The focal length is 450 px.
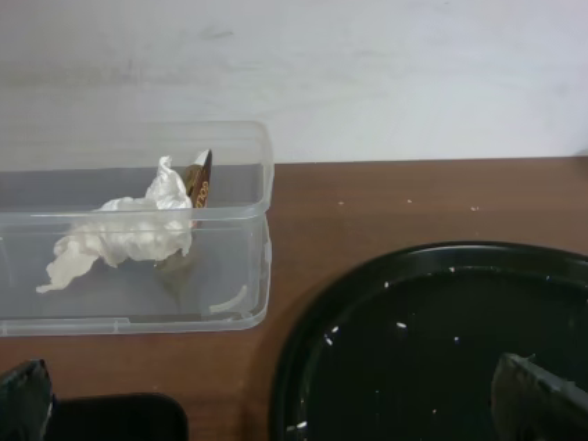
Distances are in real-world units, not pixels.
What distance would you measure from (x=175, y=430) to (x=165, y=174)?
21.3 cm

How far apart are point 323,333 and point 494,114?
441 millimetres

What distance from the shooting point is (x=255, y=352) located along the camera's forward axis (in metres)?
0.324

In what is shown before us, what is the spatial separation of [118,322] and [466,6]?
521mm

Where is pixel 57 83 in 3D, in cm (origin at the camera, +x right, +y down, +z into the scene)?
(-29.7, -17.1, 54.9)

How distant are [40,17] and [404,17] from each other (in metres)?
0.429

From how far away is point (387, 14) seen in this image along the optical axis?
1.781ft

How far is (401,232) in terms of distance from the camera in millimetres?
474

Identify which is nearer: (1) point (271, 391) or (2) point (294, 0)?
(1) point (271, 391)

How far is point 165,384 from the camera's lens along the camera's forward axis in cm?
29.6

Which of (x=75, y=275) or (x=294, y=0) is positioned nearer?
(x=75, y=275)

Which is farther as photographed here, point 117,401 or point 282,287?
point 282,287

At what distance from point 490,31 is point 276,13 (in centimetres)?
26.5

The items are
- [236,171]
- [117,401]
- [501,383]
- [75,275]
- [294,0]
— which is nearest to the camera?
[501,383]

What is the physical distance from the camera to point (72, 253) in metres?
0.307

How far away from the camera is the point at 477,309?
0.365 metres

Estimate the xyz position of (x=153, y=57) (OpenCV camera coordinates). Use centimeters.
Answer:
(-17.3, -20.0, 54.3)

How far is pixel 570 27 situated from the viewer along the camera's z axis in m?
0.566

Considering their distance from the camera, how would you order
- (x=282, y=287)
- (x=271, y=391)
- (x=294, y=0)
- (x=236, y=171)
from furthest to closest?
1. (x=294, y=0)
2. (x=236, y=171)
3. (x=282, y=287)
4. (x=271, y=391)

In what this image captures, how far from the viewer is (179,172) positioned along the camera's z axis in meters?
0.468

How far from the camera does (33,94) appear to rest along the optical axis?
553 millimetres

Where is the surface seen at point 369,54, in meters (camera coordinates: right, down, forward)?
(0.094, -0.207, 0.566)

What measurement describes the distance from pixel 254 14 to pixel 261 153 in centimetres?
19.7
